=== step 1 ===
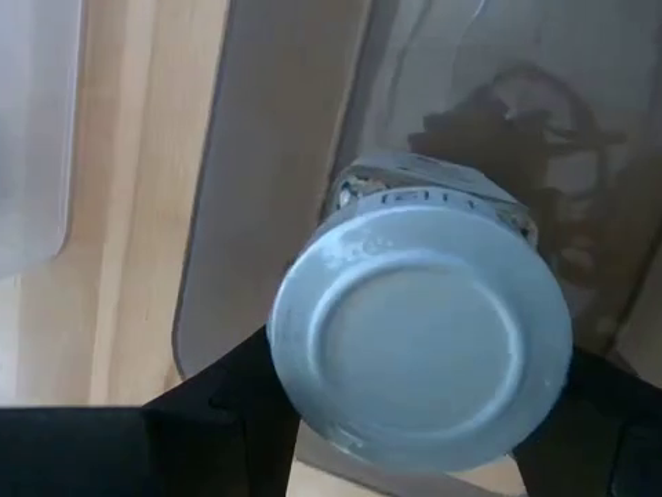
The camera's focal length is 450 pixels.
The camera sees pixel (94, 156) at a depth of 20.1 cm.
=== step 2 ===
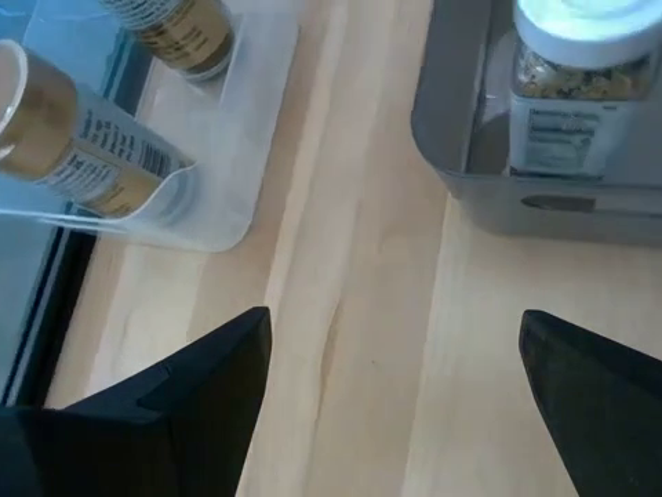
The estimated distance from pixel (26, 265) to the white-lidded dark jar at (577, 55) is 34.9 cm.
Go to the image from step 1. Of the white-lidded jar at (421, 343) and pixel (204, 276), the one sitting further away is pixel (204, 276).
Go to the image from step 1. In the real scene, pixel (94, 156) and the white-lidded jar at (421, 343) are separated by 18.7 cm, point to point.
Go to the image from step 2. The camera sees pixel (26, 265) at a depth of 31.7 cm.
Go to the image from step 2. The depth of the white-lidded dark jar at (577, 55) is 12.3 cm.
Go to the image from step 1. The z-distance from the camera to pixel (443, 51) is 15.3 cm.
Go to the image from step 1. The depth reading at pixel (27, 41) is 19.7 cm.
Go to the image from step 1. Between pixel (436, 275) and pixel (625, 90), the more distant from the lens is pixel (625, 90).
